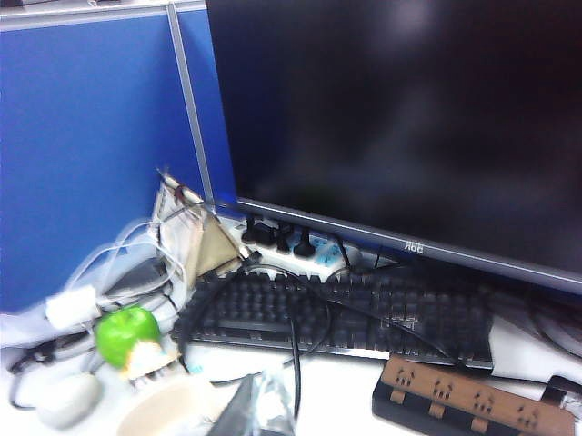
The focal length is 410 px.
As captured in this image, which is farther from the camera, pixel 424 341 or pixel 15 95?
pixel 15 95

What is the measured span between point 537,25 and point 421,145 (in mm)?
155

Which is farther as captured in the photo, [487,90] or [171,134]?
[171,134]

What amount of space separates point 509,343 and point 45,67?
77.7cm

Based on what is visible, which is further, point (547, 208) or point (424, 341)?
point (424, 341)

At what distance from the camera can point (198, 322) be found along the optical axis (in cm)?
59.6

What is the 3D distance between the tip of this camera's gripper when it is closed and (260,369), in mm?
485

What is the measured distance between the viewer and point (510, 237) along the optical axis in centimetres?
45.8

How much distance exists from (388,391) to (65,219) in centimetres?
57.4

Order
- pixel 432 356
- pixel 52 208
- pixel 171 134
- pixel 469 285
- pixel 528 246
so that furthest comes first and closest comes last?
1. pixel 171 134
2. pixel 52 208
3. pixel 469 285
4. pixel 432 356
5. pixel 528 246

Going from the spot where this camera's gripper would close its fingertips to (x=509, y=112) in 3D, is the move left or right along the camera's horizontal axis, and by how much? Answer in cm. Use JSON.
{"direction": "right", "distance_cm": 21.6}

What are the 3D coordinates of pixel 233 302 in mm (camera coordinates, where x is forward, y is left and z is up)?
(623, 95, -129)

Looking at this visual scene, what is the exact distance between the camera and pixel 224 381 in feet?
1.746

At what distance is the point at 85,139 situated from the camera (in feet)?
2.298

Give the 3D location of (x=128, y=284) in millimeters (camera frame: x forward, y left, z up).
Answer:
(712, 287, -117)

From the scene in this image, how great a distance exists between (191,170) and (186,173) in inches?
0.57

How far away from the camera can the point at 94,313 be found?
2.144 ft

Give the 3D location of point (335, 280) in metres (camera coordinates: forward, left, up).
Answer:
(0.632, -0.059, -0.097)

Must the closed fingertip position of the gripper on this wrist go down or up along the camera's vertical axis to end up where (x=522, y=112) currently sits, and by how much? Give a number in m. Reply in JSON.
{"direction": "up", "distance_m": 0.137}

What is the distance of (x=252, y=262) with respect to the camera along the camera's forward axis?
0.689 m

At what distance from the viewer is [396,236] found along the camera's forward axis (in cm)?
54.2

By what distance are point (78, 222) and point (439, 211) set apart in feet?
1.935

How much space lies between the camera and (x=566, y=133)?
0.385 metres

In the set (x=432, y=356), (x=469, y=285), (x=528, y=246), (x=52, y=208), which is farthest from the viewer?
(x=52, y=208)

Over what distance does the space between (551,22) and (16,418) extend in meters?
0.721

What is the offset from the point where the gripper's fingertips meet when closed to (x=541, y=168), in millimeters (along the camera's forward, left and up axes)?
(315, -251, 85)

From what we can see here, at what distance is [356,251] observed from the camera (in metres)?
0.743
